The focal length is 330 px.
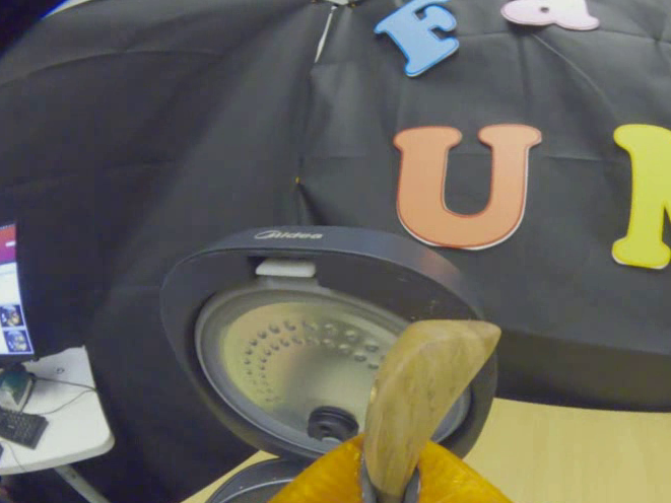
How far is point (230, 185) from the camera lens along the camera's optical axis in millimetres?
869

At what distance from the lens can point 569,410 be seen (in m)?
0.477

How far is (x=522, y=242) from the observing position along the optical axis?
1.958 ft

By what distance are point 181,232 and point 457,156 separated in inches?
27.08

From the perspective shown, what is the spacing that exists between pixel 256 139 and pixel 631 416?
4.018 ft

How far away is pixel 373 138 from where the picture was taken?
0.842 m

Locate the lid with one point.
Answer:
(305, 343)

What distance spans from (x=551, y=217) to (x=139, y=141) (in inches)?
36.76

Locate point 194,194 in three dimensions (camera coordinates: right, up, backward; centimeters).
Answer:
(-36.6, 18.3, -80.6)

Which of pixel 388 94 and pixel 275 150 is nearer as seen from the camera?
pixel 388 94

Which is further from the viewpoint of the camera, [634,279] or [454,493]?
[634,279]

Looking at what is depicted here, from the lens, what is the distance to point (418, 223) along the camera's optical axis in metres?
0.754

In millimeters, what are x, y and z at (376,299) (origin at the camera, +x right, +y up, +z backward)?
(16, -21, -131)

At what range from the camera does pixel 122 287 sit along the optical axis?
743mm

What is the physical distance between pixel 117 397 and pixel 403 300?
3.470ft

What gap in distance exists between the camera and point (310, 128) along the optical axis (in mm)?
999

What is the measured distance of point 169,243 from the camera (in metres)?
0.772

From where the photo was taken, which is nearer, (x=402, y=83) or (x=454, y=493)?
(x=454, y=493)

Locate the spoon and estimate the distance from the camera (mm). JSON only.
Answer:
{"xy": [417, 399], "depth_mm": 86}
